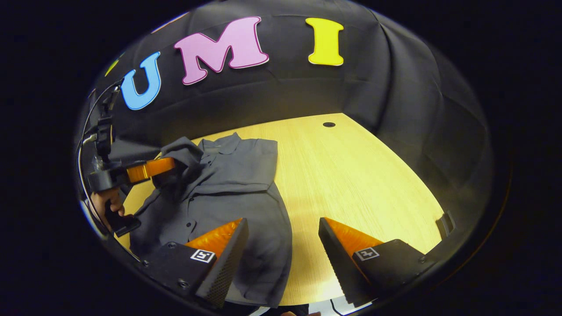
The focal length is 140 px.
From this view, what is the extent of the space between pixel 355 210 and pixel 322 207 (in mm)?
70

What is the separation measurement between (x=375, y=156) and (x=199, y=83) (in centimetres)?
72.1

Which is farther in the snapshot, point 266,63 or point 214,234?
point 266,63

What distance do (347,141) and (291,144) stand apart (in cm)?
19.4

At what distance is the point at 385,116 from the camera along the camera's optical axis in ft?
1.862

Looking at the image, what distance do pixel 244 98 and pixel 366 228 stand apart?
2.154 feet

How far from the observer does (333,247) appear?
85 millimetres

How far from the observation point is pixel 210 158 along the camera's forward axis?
495mm

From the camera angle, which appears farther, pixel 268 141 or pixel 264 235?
pixel 268 141

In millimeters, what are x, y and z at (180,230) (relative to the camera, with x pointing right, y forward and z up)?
(-239, 229, -184)

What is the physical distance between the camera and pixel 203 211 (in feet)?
0.926

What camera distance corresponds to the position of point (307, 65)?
1.454ft

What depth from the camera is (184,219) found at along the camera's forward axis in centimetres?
25.7

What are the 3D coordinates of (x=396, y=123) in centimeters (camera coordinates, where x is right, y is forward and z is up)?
(58.7, 51.5, 22.1)

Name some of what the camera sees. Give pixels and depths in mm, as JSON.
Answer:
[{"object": "pale wooden worktop", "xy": [360, 175], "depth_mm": 307}, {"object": "grey button-up shirt", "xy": [228, 184], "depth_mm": 326}]

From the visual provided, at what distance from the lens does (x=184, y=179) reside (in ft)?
1.045

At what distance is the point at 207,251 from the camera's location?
64 millimetres

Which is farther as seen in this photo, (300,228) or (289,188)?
(289,188)
